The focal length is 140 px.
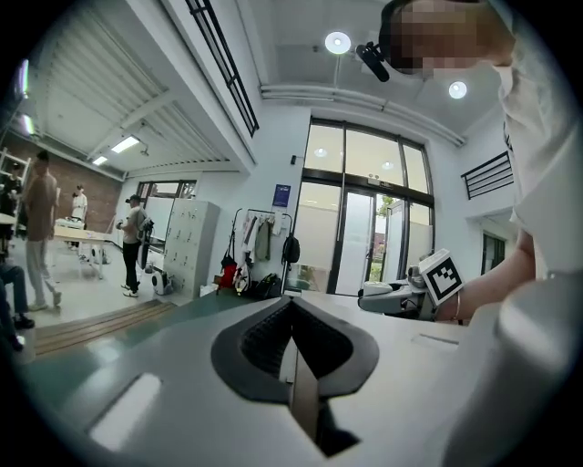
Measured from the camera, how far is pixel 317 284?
264.2 centimetres

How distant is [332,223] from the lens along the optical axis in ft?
8.969

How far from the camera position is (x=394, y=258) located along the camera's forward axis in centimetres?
271.1

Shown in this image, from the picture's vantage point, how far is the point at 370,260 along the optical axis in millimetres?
2566

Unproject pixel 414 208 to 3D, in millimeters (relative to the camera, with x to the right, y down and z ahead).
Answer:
(2921, -535, 2615)

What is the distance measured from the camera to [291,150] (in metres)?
2.671

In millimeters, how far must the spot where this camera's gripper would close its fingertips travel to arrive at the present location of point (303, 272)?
2697

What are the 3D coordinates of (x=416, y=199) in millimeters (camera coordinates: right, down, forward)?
(2977, -750, 2555)

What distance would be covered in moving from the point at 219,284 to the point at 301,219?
6.301ft

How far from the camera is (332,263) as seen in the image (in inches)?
103.35

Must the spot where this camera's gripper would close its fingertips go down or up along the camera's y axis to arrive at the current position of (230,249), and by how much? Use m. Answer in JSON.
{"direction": "down", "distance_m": 0.274}

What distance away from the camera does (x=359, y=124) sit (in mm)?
2893

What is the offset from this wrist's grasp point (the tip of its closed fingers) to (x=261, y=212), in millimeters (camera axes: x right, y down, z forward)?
(-517, -363, 2226)

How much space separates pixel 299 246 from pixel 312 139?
8.621ft

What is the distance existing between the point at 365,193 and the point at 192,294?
3.962 meters

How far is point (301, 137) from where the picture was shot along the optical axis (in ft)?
8.941

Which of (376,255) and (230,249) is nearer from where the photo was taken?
(230,249)

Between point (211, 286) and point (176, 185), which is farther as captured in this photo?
point (176, 185)

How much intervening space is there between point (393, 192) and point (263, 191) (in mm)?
2816

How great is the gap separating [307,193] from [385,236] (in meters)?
2.210

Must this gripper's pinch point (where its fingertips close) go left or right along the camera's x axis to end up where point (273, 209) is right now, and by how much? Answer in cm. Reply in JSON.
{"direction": "left", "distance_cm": 33.3}

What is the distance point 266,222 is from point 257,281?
3.506ft

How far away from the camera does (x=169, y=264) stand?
2.071 metres

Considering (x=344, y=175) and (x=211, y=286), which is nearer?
(x=211, y=286)

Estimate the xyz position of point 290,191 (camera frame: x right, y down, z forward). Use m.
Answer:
(-0.022, -0.737, 2.547)
